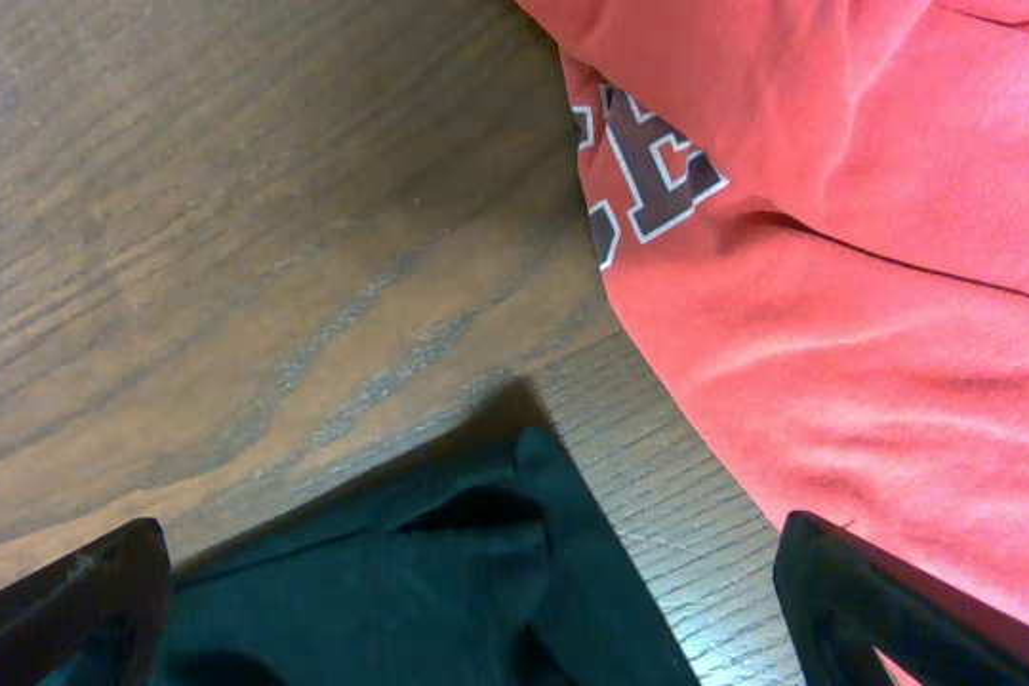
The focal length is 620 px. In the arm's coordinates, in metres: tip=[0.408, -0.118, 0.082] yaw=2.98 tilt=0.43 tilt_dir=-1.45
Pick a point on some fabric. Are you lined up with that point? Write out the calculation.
Fabric: pixel (839, 221)
Going straight down, the gripper lands at: (506, 453)
Error right in the picture ≈ 0.088 m
Error up in the picture ≈ 0.065 m
Picture right, in the arm's axes = (cos(yaw), sin(yaw)) = (cos(2.98), sin(2.98)) = (-0.987, 0.161)
Picture up, in the arm's axes = (-sin(yaw), cos(yaw)) = (-0.161, -0.987)
Move = error right × picture right + error up × picture up = 0.088 × (-0.987, 0.161) + 0.065 × (-0.161, -0.987) = (-0.097, -0.050) m
Goal = tip + move = (0.408, -0.118) + (-0.097, -0.050) = (0.311, -0.168) m
Distance to move = √((-0.097)² + (-0.050)²) = 0.109 m
Lined up (within 0.02 m)? 0.109 ≥ 0.02, so no
